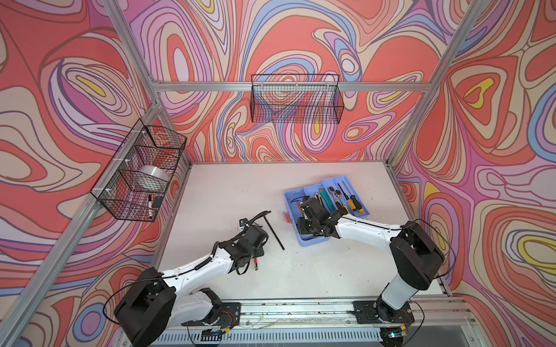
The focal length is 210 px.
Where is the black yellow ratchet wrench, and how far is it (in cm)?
(338, 193), 94.9 cm
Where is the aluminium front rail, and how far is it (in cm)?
(252, 313), 76.1 cm
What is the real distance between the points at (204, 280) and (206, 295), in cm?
17.0
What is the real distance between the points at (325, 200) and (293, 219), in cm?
17.5
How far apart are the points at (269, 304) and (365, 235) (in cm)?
46.4
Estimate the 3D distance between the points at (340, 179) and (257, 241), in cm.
52.6
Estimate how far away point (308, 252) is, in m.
0.900
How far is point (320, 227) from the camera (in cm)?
67.5
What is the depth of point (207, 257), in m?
0.535
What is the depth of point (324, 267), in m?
0.853
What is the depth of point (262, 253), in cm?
77.6
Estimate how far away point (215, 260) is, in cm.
54.9
